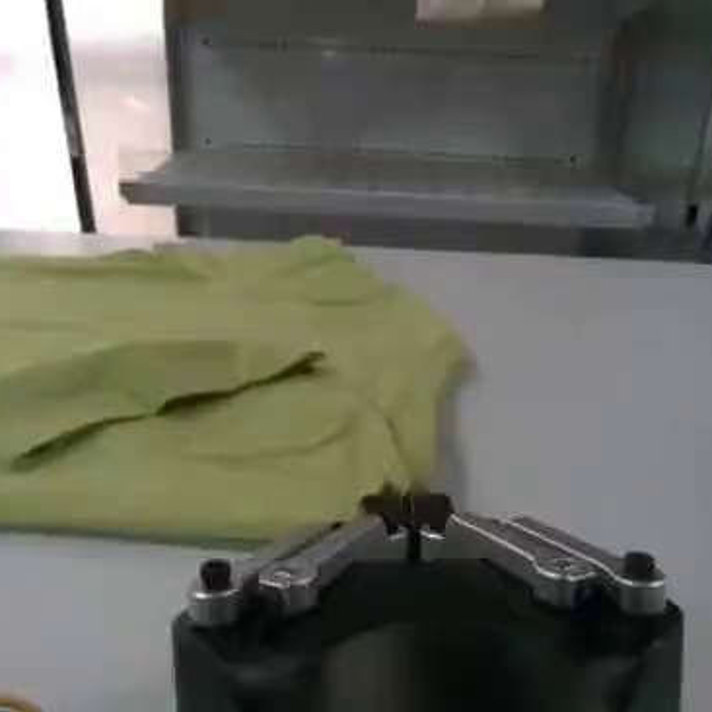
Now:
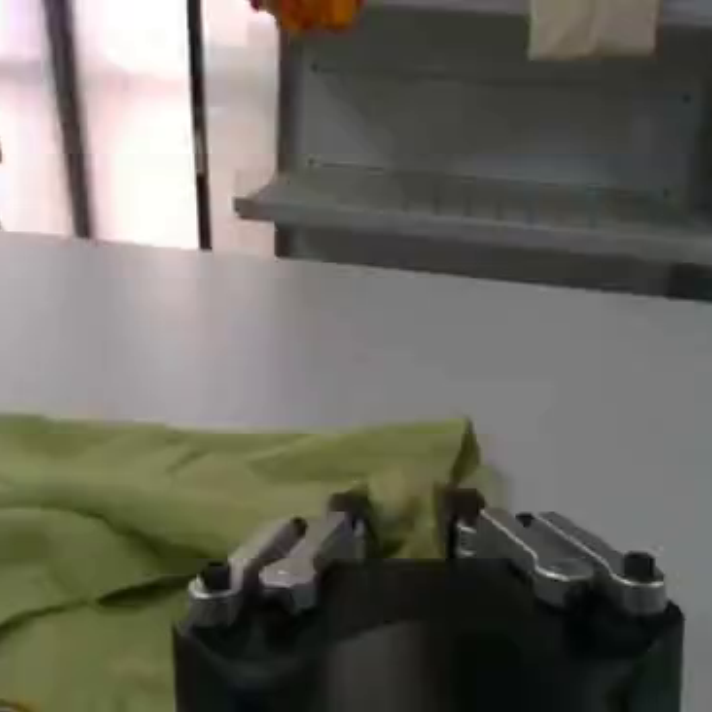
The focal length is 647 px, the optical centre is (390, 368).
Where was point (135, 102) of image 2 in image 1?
[19, 84]
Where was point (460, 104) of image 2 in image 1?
[359, 75]
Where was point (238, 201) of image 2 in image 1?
[123, 184]
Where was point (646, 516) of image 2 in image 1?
[496, 485]
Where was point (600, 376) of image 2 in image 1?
[470, 339]
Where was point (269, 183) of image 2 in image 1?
[163, 165]
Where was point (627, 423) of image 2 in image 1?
[492, 385]
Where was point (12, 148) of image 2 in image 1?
out of view
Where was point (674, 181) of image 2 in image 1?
[578, 148]
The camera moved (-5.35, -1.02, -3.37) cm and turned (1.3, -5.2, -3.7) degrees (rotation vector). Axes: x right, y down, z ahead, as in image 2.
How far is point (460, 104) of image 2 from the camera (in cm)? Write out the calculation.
Match in image 1: (359, 75)
Lens distortion: small
Corrected for the turn = (359, 75) rotated by (-1.3, 5.2, 3.7) degrees = (436, 93)
Shift in x = 436 - 460 = -24 px
Pixels from centre = 436 - 390 = 46 px
Depth = (focal length · move right - pixels from centre · move ahead) / shift = (647 · (-5.35) - 46 · (-3.37)) / (-24) = (-3461.45 - (-155.02)) / (-24) = -3306.43 / (-24) = 137.8 cm
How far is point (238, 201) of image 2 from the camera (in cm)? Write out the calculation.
Match in image 1: (123, 184)
Lens distortion: small
Corrected for the turn = (123, 184) rotated by (-1.3, 5.2, 3.7) degrees = (202, 191)
Shift in x = 202 - 238 = -36 px
Pixels from centre = 202 - 390 = -188 px
Depth = (focal length · move right - pixels from centre · move ahead) / shift = (647 · (-5.35) - (-188) · (-3.37)) / (-36) = (-3461.45 - 633.56) / (-36) = -4095.01 / (-36) = 113.8 cm
